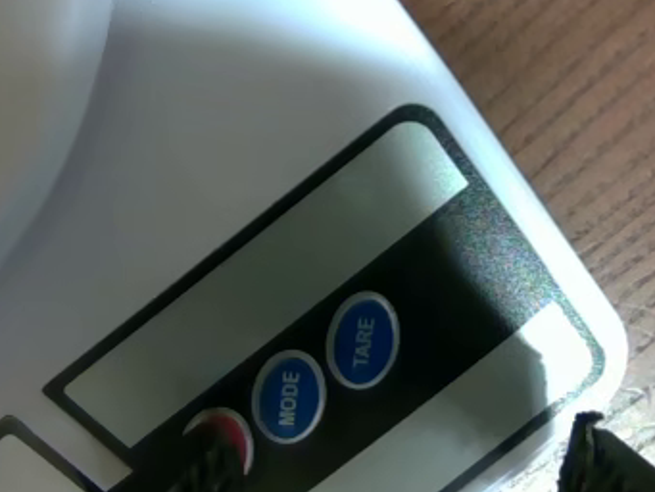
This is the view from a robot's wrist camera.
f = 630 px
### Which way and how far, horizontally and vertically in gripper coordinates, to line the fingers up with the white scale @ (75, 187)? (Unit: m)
left: 0.04 metres / up: 0.04 metres

